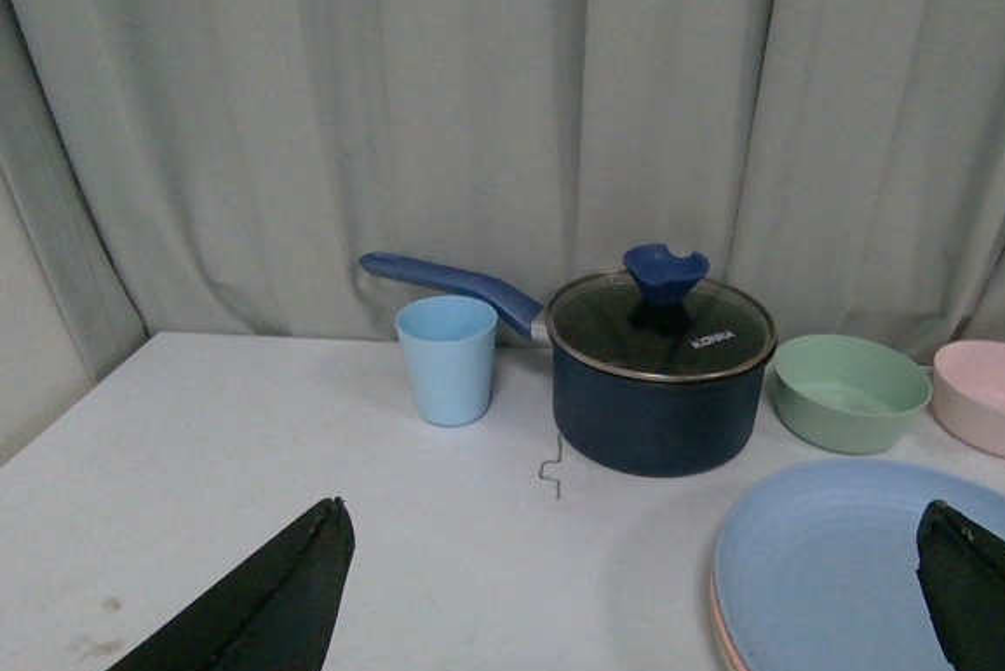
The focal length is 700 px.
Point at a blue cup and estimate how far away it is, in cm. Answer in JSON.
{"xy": [455, 396], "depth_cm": 53.2}
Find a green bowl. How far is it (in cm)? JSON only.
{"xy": [849, 393], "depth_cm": 59.3}
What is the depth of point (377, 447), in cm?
53.1
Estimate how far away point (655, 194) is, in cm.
54.9
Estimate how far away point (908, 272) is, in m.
0.586
